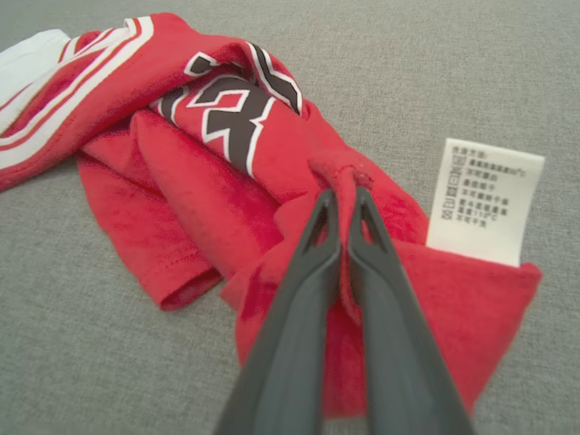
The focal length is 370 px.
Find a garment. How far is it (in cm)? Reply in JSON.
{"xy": [211, 154], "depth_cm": 16.4}
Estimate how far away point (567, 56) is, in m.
0.251
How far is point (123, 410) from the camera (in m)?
0.137
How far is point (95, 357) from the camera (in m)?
0.147
